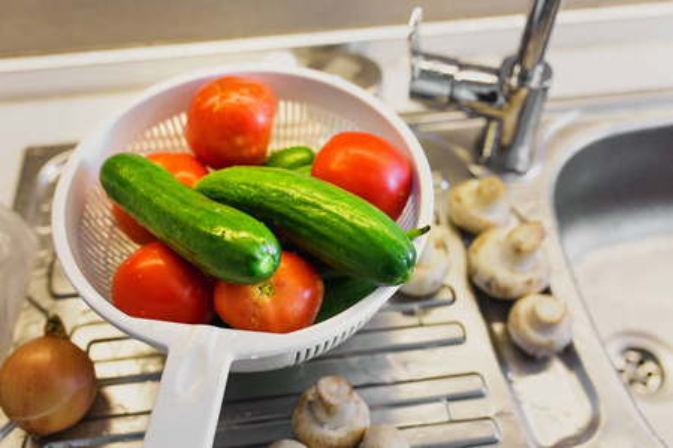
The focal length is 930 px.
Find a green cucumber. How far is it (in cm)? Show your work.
Position in the image: (319, 220)
Edge pixels: (213, 172), (413, 265)
Size in the image = sqrt((413 - 213)^2 + (265 - 172)^2) = 221 px
Real size: about 13.5 cm
Distance = focal length * real size / size in the image = 930 * 13.5 / 221 = 56.8 cm
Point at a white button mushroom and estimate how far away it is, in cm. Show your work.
Position in the image: (509, 262)
Edge pixels: (468, 271), (545, 254)
Size in the image = sqrt((545 - 468)^2 + (271 - 254)^2) = 79 px
Real size: about 5.7 cm
Distance = focal length * real size / size in the image = 930 * 5.7 / 79 = 67.1 cm
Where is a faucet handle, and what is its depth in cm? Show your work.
Position in the image: (428, 67)
Edge pixels: (412, 12), (441, 105)
Size in the image = sqrt((441 - 412)^2 + (105 - 12)^2) = 97 px
Real size: about 7.5 cm
Distance = focal length * real size / size in the image = 930 * 7.5 / 97 = 71.9 cm
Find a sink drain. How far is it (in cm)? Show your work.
Position in the image: (639, 371)
Edge pixels: (621, 351), (657, 390)
Size in the image = sqrt((657 - 621)^2 + (390 - 351)^2) = 53 px
Real size: about 4.2 cm
Distance = focal length * real size / size in the image = 930 * 4.2 / 53 = 73.7 cm
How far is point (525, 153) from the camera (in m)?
0.757
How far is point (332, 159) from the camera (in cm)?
62.3
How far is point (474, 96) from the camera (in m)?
0.720
